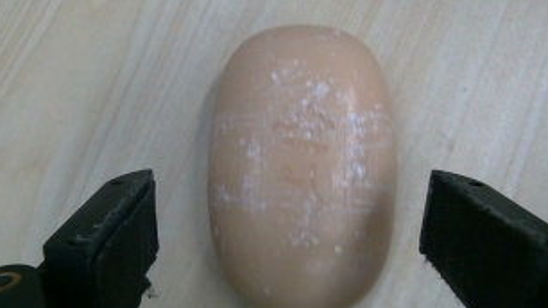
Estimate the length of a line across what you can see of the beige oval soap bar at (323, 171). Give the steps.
True size: about 5.6 cm
Endpoints: (210, 171), (394, 171)
Size in pixels = 394 - 210 = 184 px
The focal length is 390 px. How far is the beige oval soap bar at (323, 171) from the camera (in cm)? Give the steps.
Distance = focal length * true size / size in pixels = 390 * 5.6 / 184 = 11.9 cm
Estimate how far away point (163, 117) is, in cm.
14.3
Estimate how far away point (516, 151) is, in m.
0.133
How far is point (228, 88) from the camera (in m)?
0.125
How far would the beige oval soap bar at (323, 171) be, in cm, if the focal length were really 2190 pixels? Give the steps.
Distance = focal length * true size / size in pixels = 2190 * 5.6 / 184 = 66.7 cm
